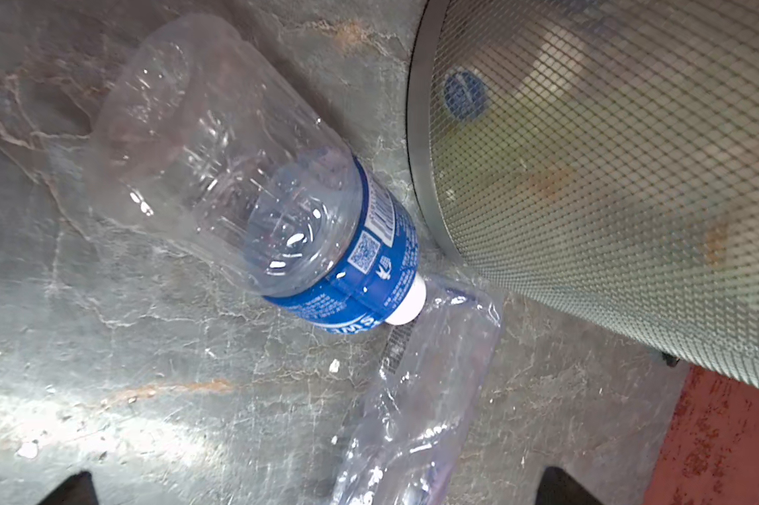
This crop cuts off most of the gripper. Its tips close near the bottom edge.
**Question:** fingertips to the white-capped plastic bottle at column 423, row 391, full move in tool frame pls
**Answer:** right by 5.5 centimeters; down by 7.9 centimeters; forward by 10.8 centimeters

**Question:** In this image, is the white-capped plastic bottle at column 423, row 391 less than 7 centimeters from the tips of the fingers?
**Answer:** no

